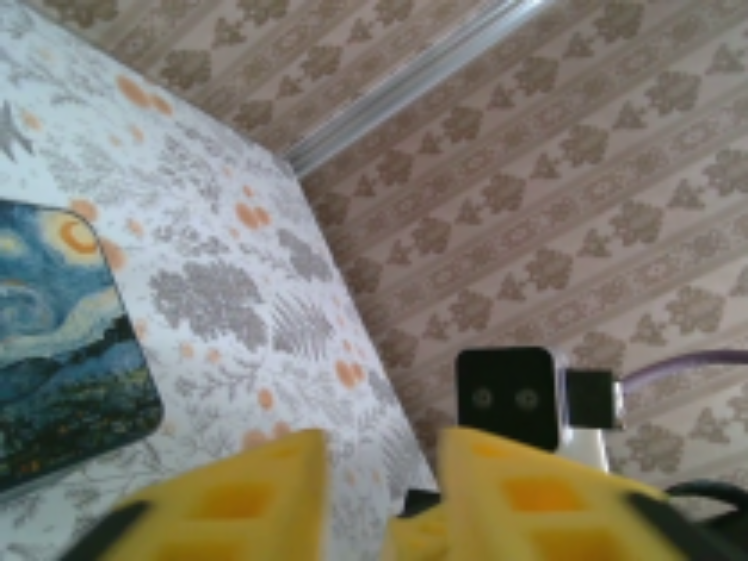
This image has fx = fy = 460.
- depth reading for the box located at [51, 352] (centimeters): 19.7
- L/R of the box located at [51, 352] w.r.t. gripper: left
